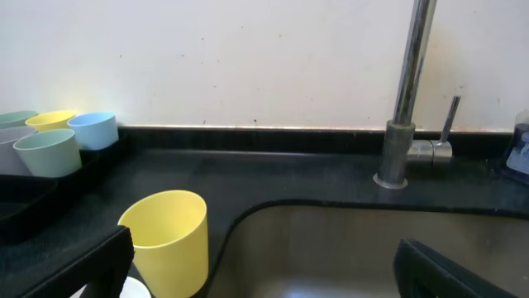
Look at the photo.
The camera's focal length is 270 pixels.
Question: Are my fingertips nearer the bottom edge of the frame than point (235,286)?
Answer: no

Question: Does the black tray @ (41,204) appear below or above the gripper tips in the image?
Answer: above

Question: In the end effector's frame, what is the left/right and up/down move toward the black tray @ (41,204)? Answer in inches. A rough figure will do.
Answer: 11 inches left / 6 inches down

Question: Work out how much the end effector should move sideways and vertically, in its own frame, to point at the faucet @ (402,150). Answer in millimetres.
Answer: 191 millimetres right / 101 millimetres down

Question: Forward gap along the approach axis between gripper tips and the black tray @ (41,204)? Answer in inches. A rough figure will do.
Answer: 8 inches

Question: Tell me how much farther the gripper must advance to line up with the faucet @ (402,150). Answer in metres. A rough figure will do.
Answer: 0.27 metres

